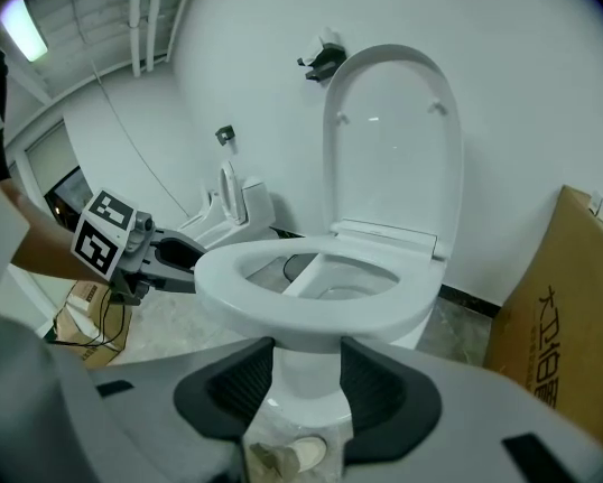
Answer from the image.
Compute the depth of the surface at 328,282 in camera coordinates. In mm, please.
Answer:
521 mm
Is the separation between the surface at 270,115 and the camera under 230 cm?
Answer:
yes
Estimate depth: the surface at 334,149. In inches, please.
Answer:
19.7 in
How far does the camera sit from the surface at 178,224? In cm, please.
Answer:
215.5 cm
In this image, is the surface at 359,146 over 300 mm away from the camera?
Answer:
yes
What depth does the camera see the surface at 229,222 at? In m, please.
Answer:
1.311 m
